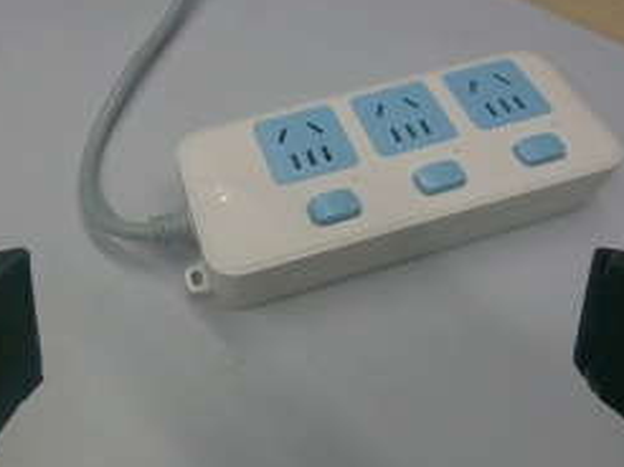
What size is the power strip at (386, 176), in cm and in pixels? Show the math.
True size ≈ 16.7 cm
Edges: (193, 226), (601, 121)
Size in the image = √((601 - 193)² + (226 - 121)²) = 421 px
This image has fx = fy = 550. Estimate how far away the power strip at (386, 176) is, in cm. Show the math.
Depth = focal length · true size / size in the image = 550 · 16.7 / 421 = 21.8 cm
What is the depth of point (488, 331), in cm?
20.3
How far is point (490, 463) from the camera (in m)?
0.178
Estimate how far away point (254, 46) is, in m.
0.298
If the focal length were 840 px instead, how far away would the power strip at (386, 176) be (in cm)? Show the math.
Depth = focal length · true size / size in the image = 840 · 16.7 / 421 = 33.3 cm
